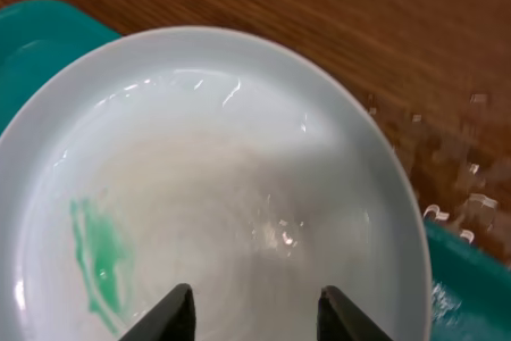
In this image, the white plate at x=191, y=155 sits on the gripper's left.
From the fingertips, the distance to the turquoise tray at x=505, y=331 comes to 10.7 centimetres.
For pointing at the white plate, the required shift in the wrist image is up.
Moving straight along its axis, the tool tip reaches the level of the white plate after 7.7 centimetres.
